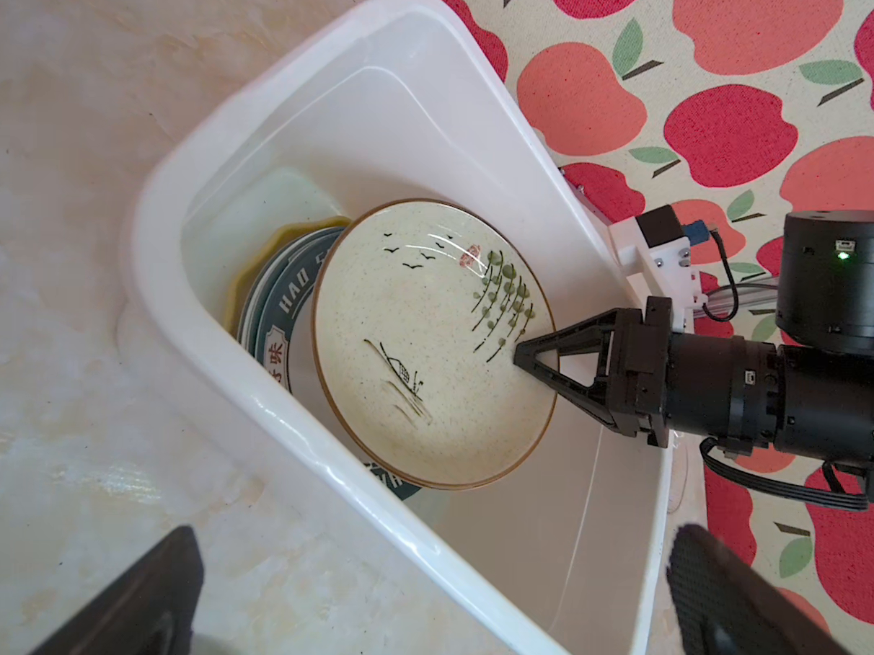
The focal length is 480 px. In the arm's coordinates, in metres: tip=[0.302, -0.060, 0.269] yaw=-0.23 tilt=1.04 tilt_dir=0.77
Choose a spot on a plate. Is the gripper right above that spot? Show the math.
Plate: at (431, 303)
Where the gripper would land: (129, 488)
Offset right in the picture ≈ 0.126 m
Offset up in the picture ≈ 0.101 m
Picture right, in the arm's axes = (cos(yaw), sin(yaw)) = (cos(-0.23), sin(-0.23)) = (0.974, -0.228)
Picture up, in the arm's axes = (-sin(yaw), cos(yaw)) = (0.228, 0.974)
Move = offset right × picture right + offset up × picture up = 0.126 × (0.974, -0.228) + 0.101 × (0.228, 0.974) = (0.146, 0.070) m
Goal = tip + move = (0.302, -0.060) + (0.146, 0.070) = (0.448, 0.010) m
Distance to move = √(0.146² + 0.070²) = 0.162 m
Lined up (within 0.02 m)? 0.162 ≥ 0.02, so no
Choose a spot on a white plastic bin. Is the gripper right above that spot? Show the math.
White plastic bin: at (383, 116)
Where the gripper would land: (129, 488)
Offset right in the picture ≈ 0.085 m
Offset up in the picture ≈ 0.216 m
Picture right, in the arm's axes = (cos(yaw), sin(yaw)) = (cos(-0.23), sin(-0.23)) = (0.974, -0.228)
Picture up, in the arm's axes = (-sin(yaw), cos(yaw)) = (0.228, 0.974)
Move = offset right × picture right + offset up × picture up = 0.085 × (0.974, -0.228) + 0.216 × (0.228, 0.974) = (0.132, 0.191) m
Goal = tip + move = (0.302, -0.060) + (0.132, 0.191) = (0.434, 0.131) m
Distance to move = √(0.132² + 0.191²) = 0.232 m
Lined up (within 0.02 m)? 0.232 ≥ 0.02, so no
